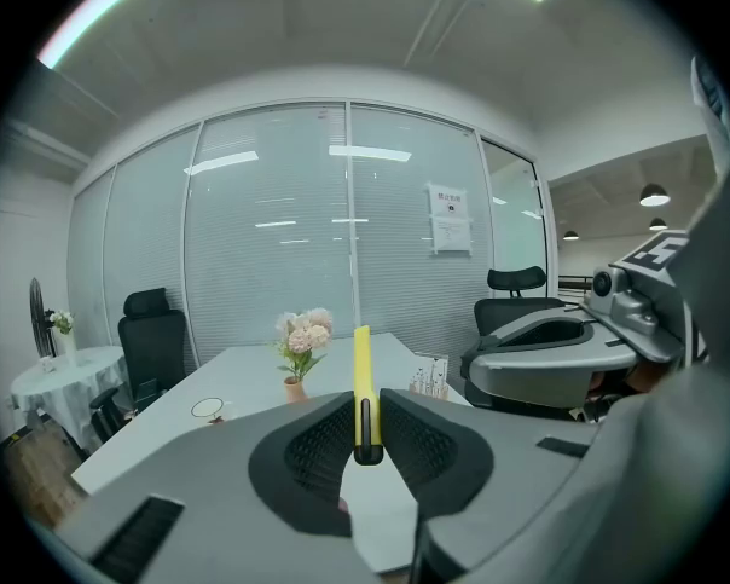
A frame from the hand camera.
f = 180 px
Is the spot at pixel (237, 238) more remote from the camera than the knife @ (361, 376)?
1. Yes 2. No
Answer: 1
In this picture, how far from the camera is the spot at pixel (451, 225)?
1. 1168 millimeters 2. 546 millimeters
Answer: 1
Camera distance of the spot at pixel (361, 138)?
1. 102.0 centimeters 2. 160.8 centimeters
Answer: 1
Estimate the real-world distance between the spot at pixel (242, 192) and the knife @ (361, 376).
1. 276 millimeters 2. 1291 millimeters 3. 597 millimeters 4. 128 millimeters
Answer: 2
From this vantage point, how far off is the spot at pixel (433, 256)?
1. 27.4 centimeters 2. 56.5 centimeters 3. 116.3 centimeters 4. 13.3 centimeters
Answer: 3
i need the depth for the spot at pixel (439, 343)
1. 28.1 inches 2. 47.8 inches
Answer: 2
